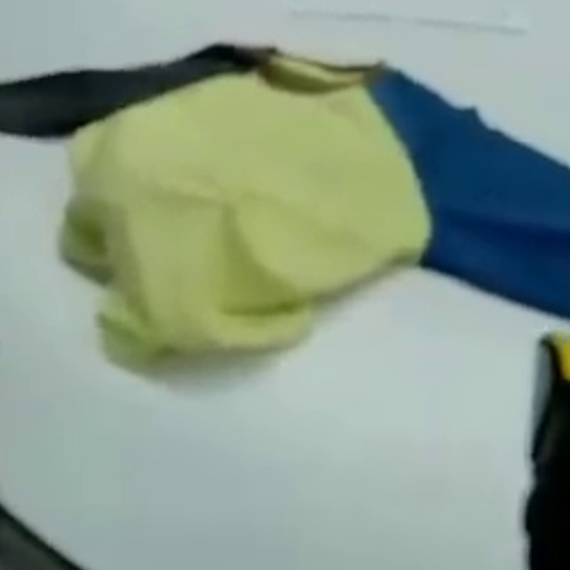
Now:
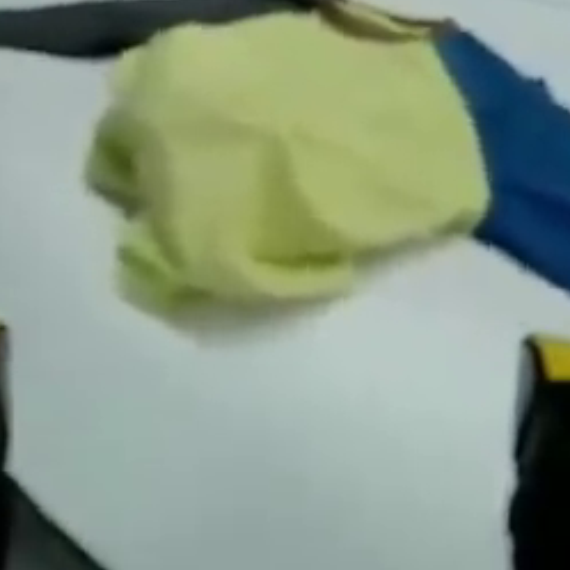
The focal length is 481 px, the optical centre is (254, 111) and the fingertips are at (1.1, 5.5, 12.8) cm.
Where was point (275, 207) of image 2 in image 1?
[234, 265]
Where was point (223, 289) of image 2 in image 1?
[195, 345]
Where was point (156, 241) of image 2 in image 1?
[131, 307]
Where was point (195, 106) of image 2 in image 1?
[152, 181]
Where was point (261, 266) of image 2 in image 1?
[228, 318]
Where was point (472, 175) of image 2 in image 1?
[414, 210]
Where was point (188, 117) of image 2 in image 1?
[147, 191]
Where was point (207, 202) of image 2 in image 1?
[171, 266]
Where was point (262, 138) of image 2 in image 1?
[215, 205]
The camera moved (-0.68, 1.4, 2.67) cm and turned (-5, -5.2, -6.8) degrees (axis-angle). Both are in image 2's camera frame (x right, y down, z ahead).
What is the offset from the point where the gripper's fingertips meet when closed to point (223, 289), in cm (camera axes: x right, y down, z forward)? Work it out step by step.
Match in image 1: (195, 345)
Lens distortion: too large to triangulate
Depth ~ 21.1 cm
Right of the camera ~ -1.4 cm
Down from the camera ~ 8.2 cm
Offset = (right, down, depth) - fingertips = (-1.4, 8.2, 21.1) - (1.1, 5.5, 12.8) = (-2.5, 2.7, 8.3) cm
Between the fingers? no
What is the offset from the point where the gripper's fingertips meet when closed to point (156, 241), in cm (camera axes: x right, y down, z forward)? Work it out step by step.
Match in image 1: (131, 307)
Lens distortion: too large to triangulate
Depth ~ 22.3 cm
Right of the camera ~ -4.7 cm
Down from the camera ~ 6.3 cm
Offset = (right, down, depth) - fingertips = (-4.7, 6.3, 22.3) - (1.1, 5.5, 12.8) = (-5.8, 0.8, 9.5) cm
Between the fingers? no
